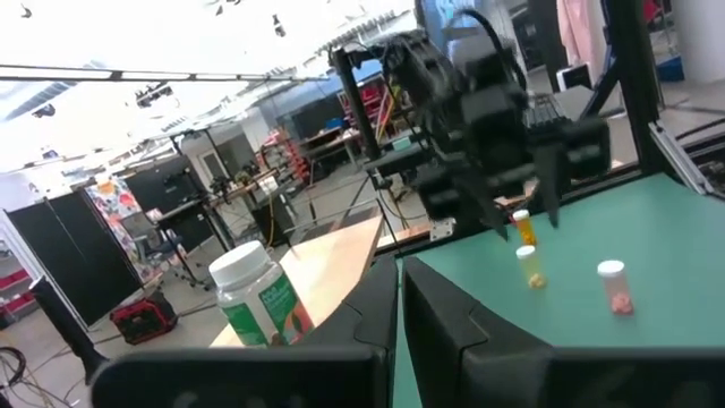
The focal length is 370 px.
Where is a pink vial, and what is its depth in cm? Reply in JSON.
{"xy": [610, 270], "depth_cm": 43.5}
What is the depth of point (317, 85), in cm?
458.7
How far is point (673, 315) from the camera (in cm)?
40.5
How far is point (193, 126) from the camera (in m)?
4.142
